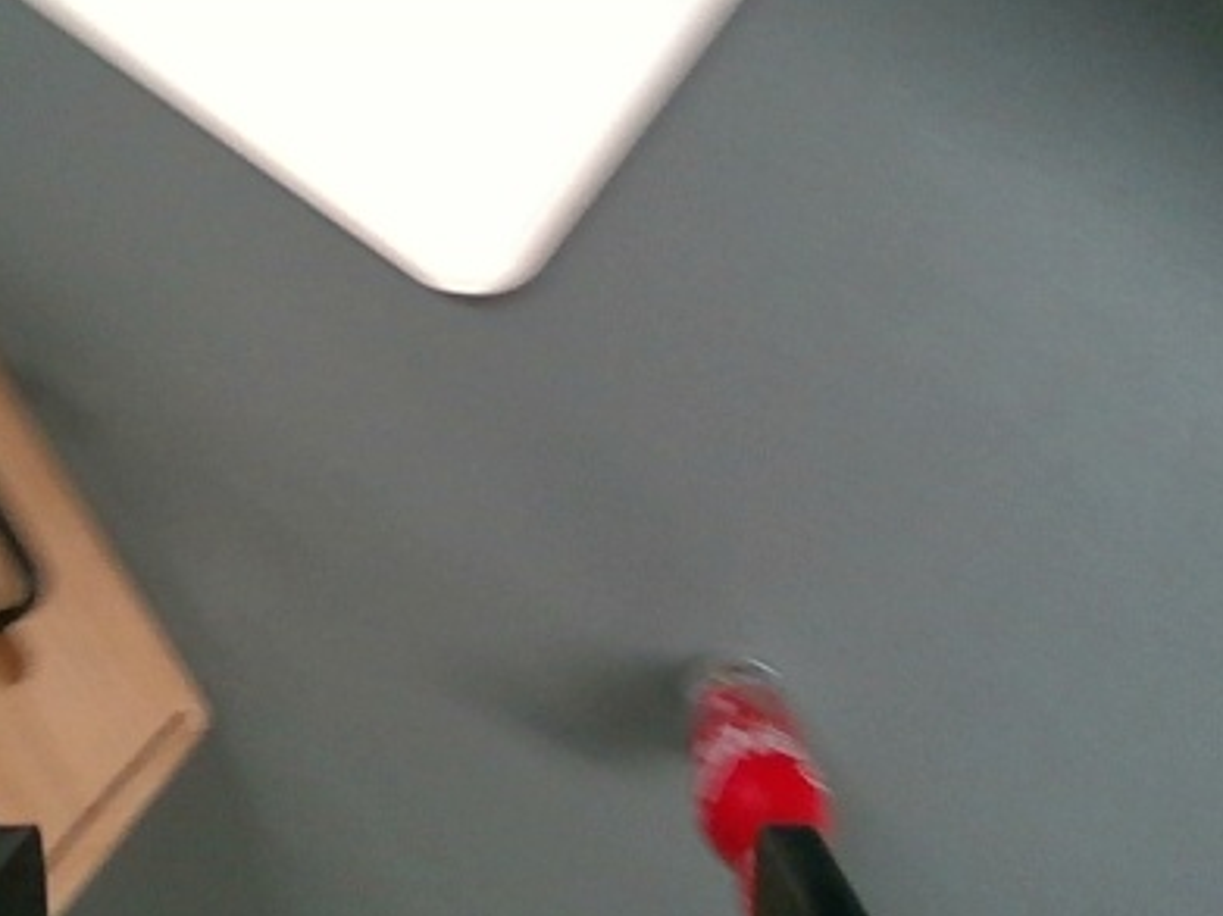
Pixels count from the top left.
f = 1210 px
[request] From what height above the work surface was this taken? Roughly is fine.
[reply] 23 inches.
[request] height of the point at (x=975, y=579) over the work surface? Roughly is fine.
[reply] 0 inches.
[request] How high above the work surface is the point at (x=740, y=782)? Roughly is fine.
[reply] 5 inches.
